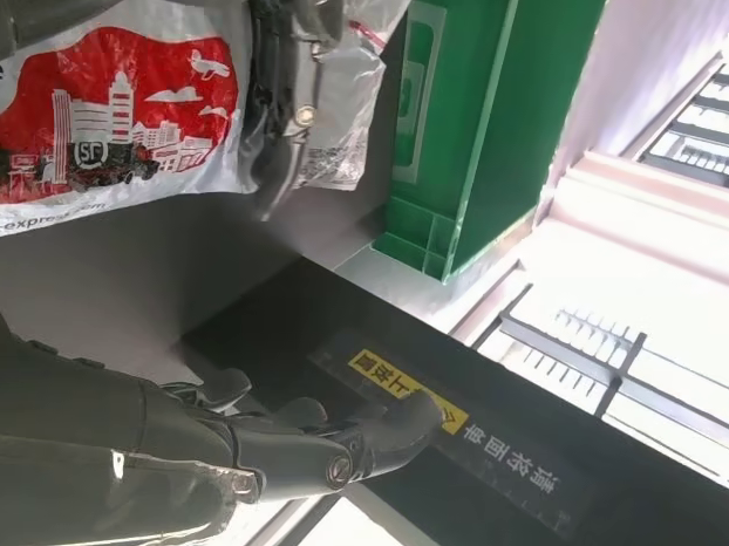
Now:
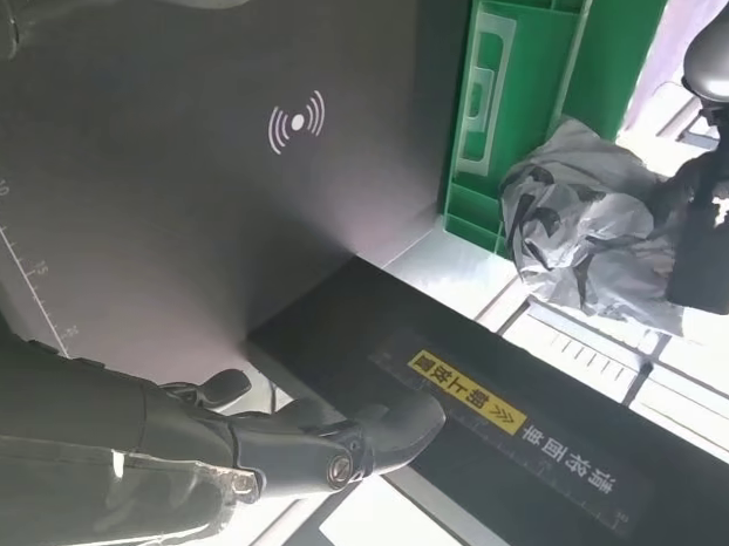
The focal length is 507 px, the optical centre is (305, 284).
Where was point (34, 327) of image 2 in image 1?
out of view
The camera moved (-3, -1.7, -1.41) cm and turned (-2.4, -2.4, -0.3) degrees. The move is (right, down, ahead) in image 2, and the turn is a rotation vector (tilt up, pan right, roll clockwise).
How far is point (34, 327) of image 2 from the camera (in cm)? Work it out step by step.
Match in image 1: out of view, so can't triangulate
Estimated depth ≈ 26.2 cm
